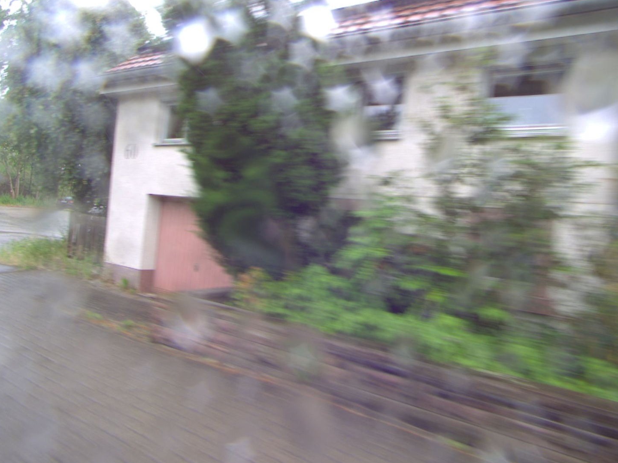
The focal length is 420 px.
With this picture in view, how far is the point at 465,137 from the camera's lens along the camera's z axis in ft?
14.0

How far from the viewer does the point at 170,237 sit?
8.55 m

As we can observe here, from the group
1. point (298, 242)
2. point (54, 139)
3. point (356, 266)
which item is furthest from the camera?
point (54, 139)

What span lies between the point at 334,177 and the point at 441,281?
1.61 meters

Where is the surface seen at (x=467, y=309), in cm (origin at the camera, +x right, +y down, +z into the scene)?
(145, 69, 383)

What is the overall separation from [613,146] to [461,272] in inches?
81.4

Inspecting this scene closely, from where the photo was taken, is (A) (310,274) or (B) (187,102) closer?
(A) (310,274)

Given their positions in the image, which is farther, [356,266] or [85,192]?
[85,192]

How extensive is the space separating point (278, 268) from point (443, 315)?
198 cm

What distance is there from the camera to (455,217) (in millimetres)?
4290

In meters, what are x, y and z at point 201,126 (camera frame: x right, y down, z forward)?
(-1.16, -1.09, 4.64)

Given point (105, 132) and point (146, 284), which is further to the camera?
point (105, 132)

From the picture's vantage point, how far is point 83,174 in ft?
34.1

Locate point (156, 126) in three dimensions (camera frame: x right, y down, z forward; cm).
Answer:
(-301, -201, 852)

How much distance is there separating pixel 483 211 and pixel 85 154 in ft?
29.7

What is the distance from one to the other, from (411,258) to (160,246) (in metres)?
6.02

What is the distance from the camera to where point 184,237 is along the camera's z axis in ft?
27.3

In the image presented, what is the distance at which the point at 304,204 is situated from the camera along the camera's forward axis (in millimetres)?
4853

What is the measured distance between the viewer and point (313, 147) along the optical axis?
4394 millimetres

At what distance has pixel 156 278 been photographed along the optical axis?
28.6 feet

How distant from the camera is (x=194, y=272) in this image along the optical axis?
8146mm

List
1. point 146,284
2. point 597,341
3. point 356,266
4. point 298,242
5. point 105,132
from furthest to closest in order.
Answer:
point 105,132
point 146,284
point 298,242
point 356,266
point 597,341

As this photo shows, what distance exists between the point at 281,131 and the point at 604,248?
10.8ft
